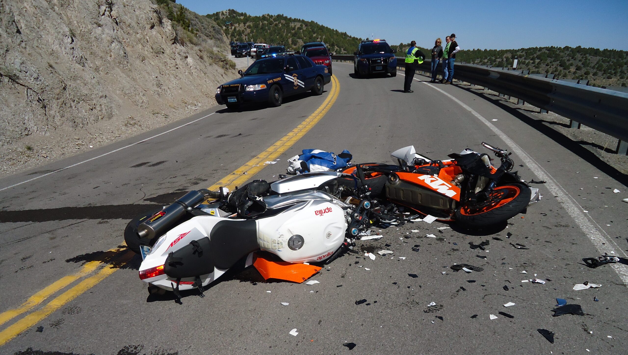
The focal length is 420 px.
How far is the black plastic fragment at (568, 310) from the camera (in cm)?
311.9
